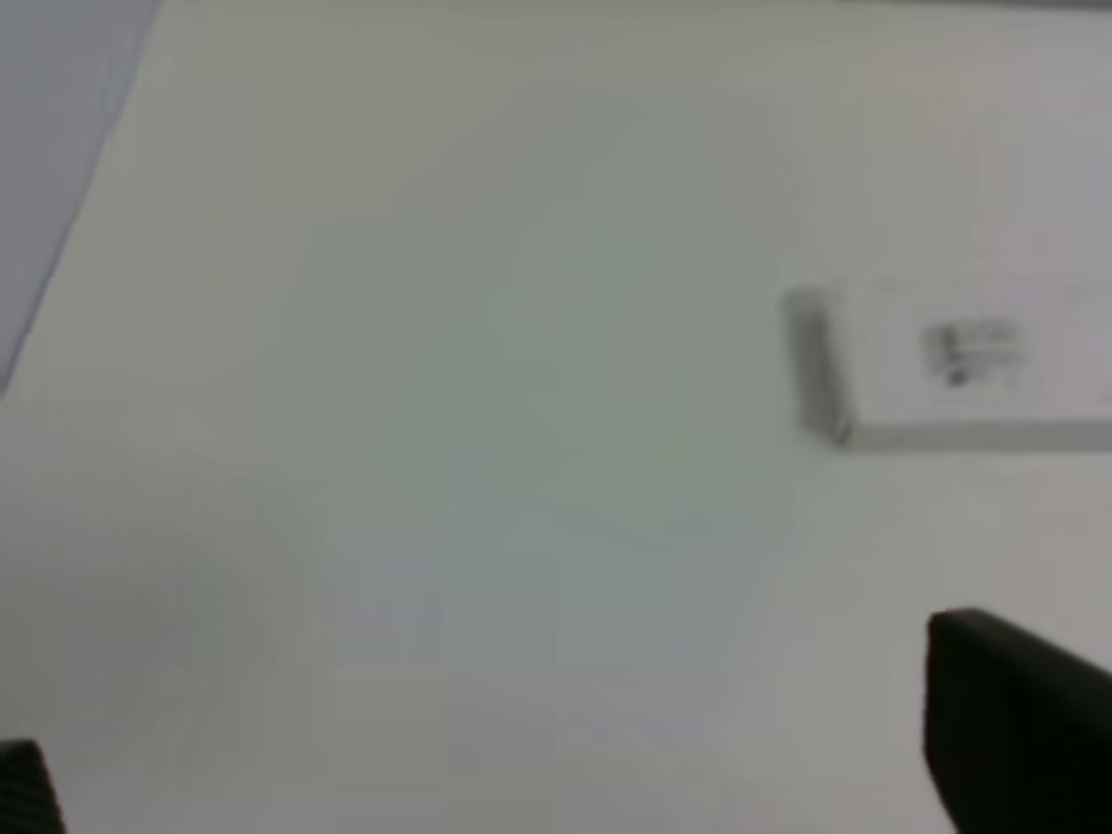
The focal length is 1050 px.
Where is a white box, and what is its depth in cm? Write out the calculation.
Pixel: (947, 364)
Endpoints: (969, 282), (969, 447)
Size in the image = 447 - 282 = 165 px
True size ≈ 7.5 cm
Distance = focal length * true size / size in the image = 1050 * 7.5 / 165 = 47.7 cm
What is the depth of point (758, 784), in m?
0.393
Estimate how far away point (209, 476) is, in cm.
46.8
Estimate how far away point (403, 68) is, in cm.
58.6
